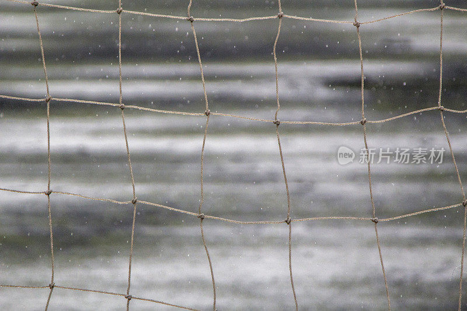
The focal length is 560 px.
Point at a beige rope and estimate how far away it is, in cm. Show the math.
Pixel: (48, 191)
Edges: (36, 2), (48, 308)
Size in pixels = √((48 − 36)² + (308 − 2)²) = 306 px
Real size ≈ 39.1 cm
Depth = focal length × real size ÷ size in pixels = 560 × 39.1 ÷ 306 = 71.6 cm
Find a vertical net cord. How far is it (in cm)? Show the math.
Pixel: (282, 161)
Edges: (279, 0), (296, 308)
Size in pixels = √((296 − 279)² + (308 − 0)²) = 308 px
Real size ≈ 38.9 cm
Depth = focal length × real size ÷ size in pixels = 560 × 38.9 ÷ 308 = 70.7 cm
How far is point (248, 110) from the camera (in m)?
0.757
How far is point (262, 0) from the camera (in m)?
0.755
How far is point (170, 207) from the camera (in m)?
0.756
